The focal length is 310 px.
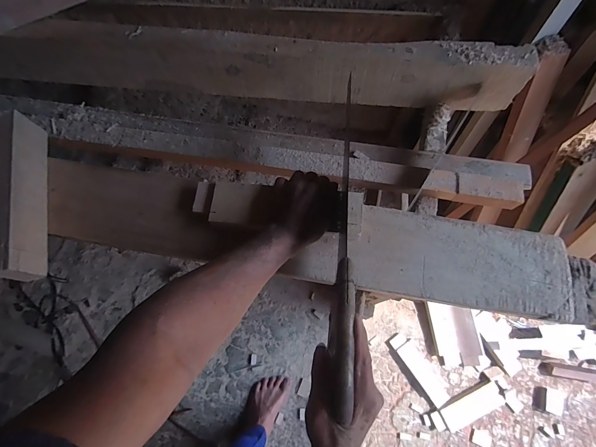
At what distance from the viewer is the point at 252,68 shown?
666mm

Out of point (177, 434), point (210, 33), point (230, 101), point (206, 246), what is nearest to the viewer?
point (206, 246)

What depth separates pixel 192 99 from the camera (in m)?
1.14

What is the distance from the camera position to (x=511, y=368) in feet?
3.48

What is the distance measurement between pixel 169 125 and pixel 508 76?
718 mm

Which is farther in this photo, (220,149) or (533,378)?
(533,378)

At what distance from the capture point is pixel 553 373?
105.6 centimetres

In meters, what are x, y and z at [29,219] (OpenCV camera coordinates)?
(-0.425, -0.007, 0.502)

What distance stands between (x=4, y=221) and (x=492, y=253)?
2.417ft

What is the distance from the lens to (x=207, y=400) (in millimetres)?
1058

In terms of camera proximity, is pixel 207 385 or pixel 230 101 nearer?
pixel 207 385

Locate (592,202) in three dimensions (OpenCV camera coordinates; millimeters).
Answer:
(827, -60, 869)

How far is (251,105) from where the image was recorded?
1.24 m

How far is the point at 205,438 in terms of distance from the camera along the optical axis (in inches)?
40.16

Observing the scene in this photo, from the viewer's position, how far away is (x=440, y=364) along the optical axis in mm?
1076

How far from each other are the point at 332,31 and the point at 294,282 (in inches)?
32.50

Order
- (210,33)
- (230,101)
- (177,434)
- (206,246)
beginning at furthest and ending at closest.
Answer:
(230,101)
(177,434)
(210,33)
(206,246)

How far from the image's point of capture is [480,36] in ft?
2.65

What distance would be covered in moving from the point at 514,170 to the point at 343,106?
2.386 feet

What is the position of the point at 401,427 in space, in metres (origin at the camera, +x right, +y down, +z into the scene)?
(0.337, 0.666, 1.029)

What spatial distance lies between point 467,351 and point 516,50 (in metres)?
0.90

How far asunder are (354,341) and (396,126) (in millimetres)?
1010

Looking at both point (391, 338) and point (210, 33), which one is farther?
point (391, 338)
